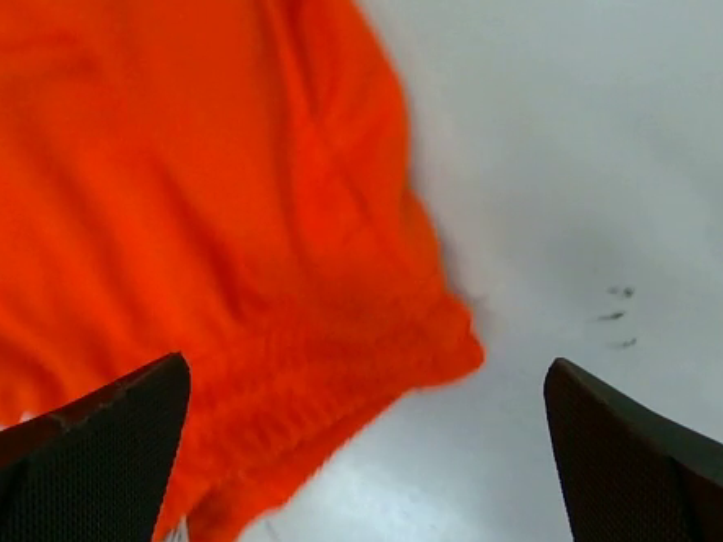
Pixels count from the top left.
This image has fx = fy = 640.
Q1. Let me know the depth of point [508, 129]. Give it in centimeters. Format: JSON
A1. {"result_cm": 24.2}

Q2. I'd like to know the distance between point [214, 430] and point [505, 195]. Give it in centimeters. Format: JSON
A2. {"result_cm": 14.2}

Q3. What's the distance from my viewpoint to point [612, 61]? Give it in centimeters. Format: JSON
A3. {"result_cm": 23.8}

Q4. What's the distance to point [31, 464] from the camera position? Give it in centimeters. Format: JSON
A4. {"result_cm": 8.7}

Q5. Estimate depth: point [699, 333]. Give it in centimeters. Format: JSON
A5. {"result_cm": 26.2}

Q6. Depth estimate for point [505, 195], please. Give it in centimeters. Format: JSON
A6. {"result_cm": 24.7}

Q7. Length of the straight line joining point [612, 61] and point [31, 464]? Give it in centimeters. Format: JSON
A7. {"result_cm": 23.0}

